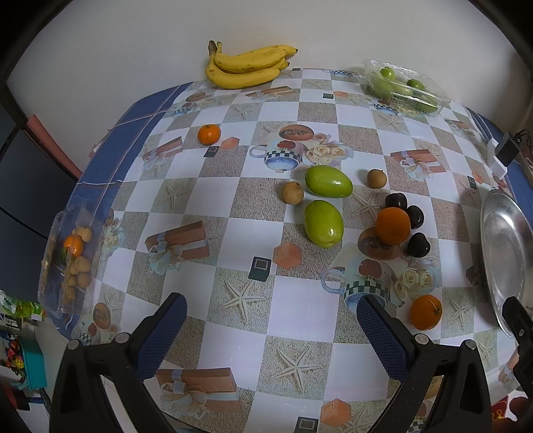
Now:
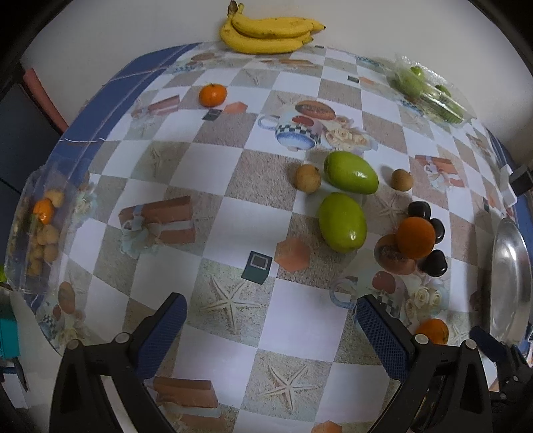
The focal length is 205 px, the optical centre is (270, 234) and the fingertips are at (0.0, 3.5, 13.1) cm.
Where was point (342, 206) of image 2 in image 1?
[319, 210]
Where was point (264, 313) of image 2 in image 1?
[269, 305]
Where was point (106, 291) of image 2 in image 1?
[138, 304]
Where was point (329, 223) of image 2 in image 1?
[311, 225]
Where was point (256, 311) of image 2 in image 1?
[262, 304]
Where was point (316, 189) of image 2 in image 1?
[300, 200]
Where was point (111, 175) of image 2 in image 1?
[133, 210]
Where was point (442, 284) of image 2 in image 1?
[432, 264]
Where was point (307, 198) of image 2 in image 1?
[295, 209]
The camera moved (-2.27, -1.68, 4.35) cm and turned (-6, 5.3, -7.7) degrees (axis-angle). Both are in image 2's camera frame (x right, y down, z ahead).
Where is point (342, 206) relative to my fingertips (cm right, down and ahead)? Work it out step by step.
Match in image 1: (319, 210)
Lens distortion: small
With the camera's turn undone = (319, 210) rotated by (6, -5.3, 7.7) degrees = (304, 194)
Shift in x = 304 - 342 = -38 px
Pixels from centre = 304 - 270 = 34 px
Depth = (focal length · move right - pixels from centre · move ahead) / shift = (205 · (-2.27) - 34 · 4.35) / (-38) = (-465.35 - 147.9) / (-38) = -613.25 / (-38) = 16.1 cm
Right of the camera ≈ 6.0 cm
Down from the camera ≈ -2.3 cm
From the fingertips = (right, down, depth) - fingertips = (6.0, -2.3, 16.1) - (0.0, 3.5, 13.1) = (6.0, -5.8, 3.0) cm
If I closed now, would that point be between the fingertips? no
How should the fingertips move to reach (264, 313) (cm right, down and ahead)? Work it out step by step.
Match in image 1: (269, 305)
Lens distortion: small
With the camera's turn undone = (269, 305) rotated by (6, -5.3, 7.7) degrees = (242, 280)
Shift in y = 280 - 313 = -33 px
Pixels from centre = 280 - 234 = 46 px
Depth = (focal length · move down - pixels from centre · move ahead) / shift = (205 · (-1.68) - 46 · 4.35) / (-33) = (-344.4 - 200.1) / (-33) = -544.5 / (-33) = 16.5 cm
Right of the camera ≈ -0.5 cm
Down from the camera ≈ 6.8 cm
From the fingertips = (right, down, depth) - fingertips = (-0.5, 6.8, 16.5) - (0.0, 3.5, 13.1) = (-0.5, 3.3, 3.4) cm
If I closed now, would that point be between the fingertips? no
